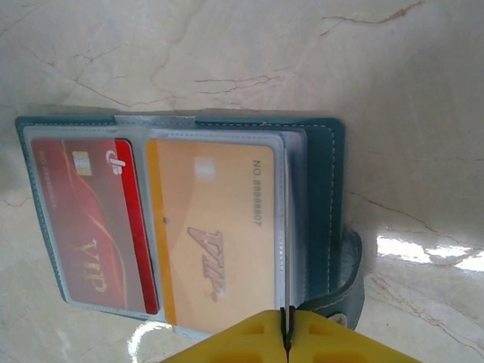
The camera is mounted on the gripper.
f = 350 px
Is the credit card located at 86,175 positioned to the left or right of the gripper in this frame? Left.
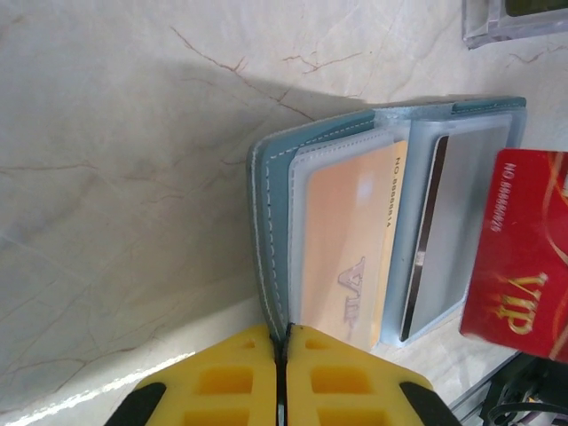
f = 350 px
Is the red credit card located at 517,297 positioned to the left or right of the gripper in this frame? Right.
